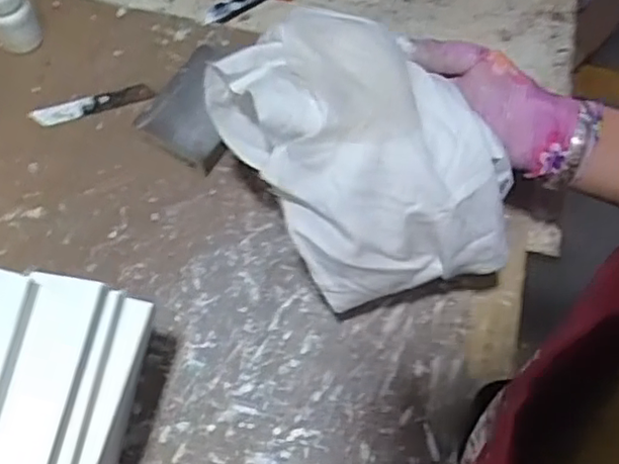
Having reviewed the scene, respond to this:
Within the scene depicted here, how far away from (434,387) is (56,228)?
0.322 m

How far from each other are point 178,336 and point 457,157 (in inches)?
9.65

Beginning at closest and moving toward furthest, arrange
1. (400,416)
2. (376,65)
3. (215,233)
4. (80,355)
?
(80,355)
(376,65)
(400,416)
(215,233)

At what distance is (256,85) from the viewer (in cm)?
40.9

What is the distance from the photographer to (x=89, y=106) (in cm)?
58.4

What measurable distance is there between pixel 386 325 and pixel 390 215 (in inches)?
4.77

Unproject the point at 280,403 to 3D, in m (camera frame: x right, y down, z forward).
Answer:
(-0.021, 0.125, 0.474)

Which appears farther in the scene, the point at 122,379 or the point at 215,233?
the point at 215,233

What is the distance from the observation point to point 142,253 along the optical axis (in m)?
0.519

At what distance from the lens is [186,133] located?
21.44 inches

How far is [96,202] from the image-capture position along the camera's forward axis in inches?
21.25

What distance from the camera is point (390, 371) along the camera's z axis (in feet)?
1.584

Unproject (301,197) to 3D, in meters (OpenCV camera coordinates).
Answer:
(-0.005, -0.022, 0.410)

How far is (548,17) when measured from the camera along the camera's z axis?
621 mm

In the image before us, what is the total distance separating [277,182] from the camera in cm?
41.1

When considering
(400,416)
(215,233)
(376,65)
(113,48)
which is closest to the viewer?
(376,65)

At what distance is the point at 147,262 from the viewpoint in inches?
20.39

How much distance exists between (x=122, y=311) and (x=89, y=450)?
0.085 m

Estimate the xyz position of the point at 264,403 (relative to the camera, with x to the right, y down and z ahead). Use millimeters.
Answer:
(-32, 125, 474)

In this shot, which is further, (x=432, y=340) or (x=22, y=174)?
(x=22, y=174)

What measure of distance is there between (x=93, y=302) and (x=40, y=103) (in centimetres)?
28.9

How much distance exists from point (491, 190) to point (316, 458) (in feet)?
0.724

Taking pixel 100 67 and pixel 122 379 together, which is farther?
pixel 100 67
